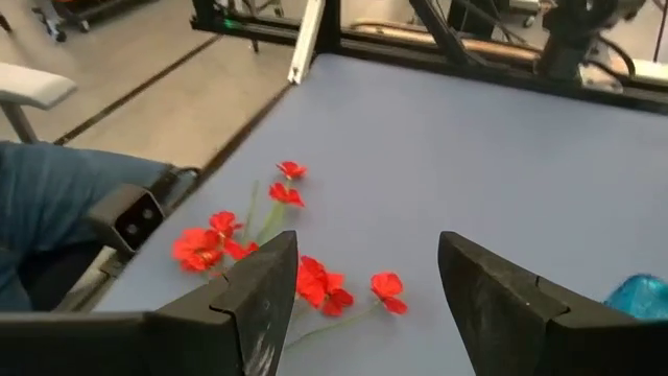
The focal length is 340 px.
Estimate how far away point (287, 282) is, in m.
0.090
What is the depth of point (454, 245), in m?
0.092
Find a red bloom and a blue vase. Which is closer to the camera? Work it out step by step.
Red bloom: at (386, 282), depth ≈ 25.8 cm
Blue vase: at (639, 298), depth ≈ 17.4 cm
Comparison: 17.4 < 25.8
Answer: blue vase
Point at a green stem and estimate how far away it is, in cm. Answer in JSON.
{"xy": [353, 319], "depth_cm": 25.8}
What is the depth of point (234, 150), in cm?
39.7
